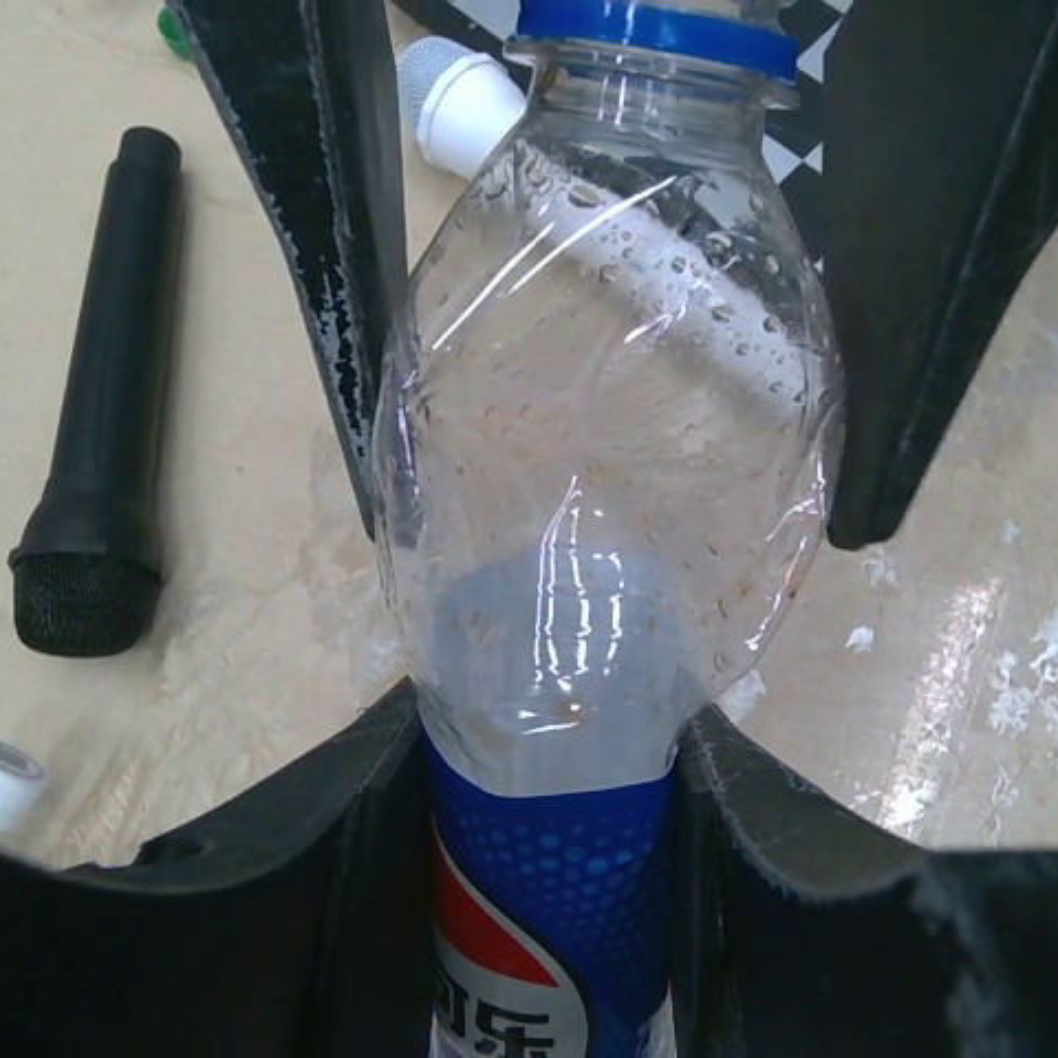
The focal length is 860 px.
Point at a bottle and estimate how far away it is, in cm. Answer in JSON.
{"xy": [611, 428], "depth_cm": 8.6}
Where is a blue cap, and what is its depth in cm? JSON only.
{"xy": [743, 42], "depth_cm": 8.2}
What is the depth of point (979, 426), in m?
0.334
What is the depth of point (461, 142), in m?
0.351
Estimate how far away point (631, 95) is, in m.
0.083
